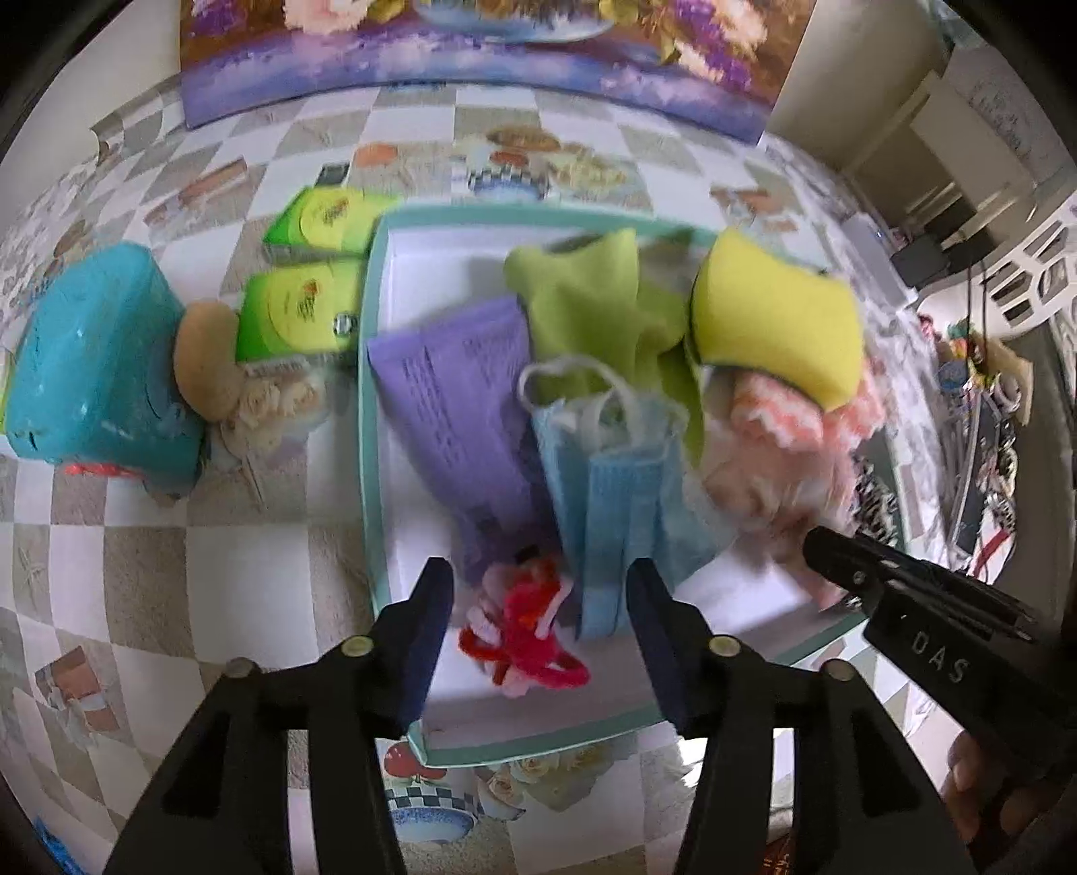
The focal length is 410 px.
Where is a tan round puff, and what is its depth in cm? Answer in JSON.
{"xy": [204, 371], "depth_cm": 12.1}
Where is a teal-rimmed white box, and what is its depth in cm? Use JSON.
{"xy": [372, 431], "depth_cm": 14.3}
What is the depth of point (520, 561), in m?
0.146
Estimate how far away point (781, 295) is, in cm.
16.7
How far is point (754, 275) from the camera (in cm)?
16.9
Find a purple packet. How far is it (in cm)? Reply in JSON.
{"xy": [458, 403], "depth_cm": 14.2}
